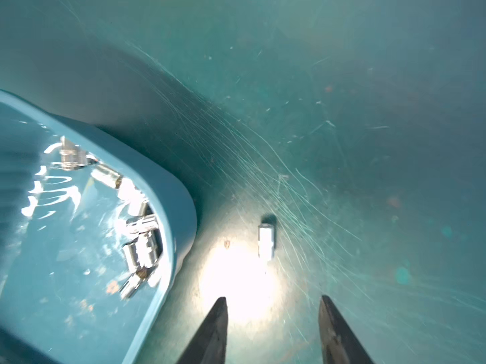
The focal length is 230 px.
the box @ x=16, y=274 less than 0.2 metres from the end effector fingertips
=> nope
